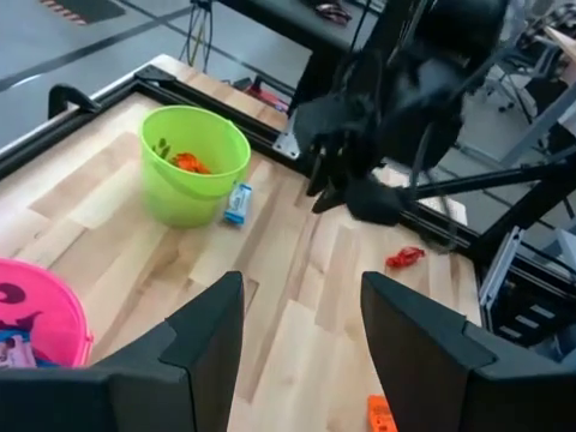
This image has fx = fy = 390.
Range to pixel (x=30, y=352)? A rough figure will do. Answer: 34 centimeters.
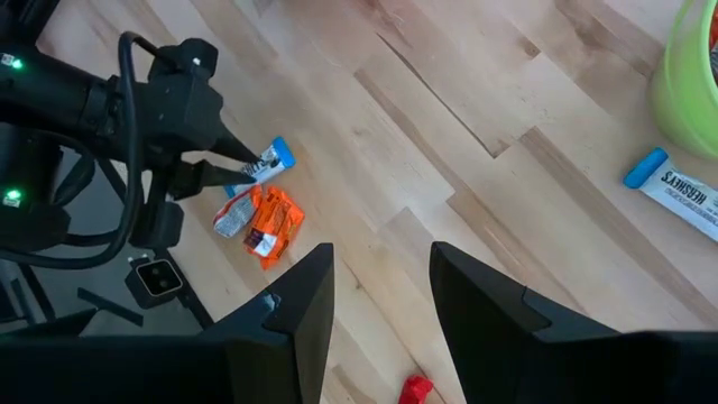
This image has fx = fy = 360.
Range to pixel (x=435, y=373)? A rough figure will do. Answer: 35 centimeters.
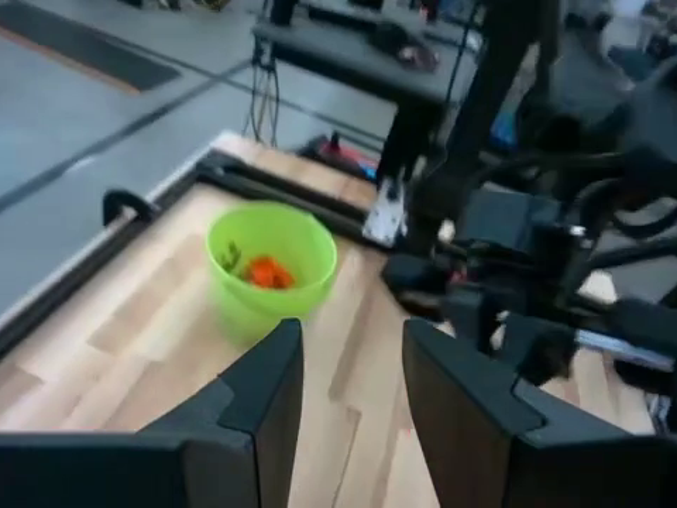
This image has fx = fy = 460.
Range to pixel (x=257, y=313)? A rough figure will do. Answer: 47 centimeters.
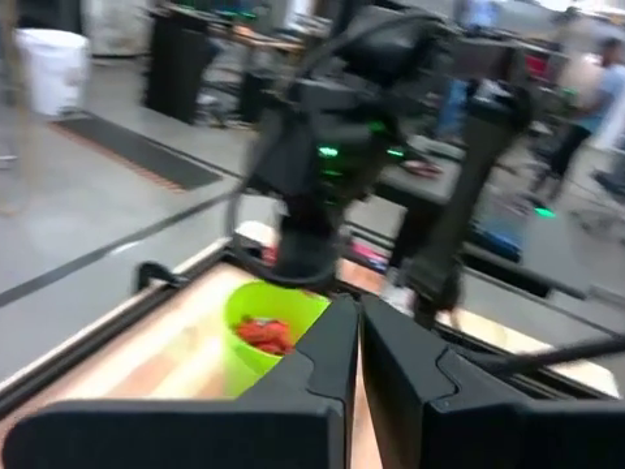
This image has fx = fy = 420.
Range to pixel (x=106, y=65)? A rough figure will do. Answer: 553 centimeters.
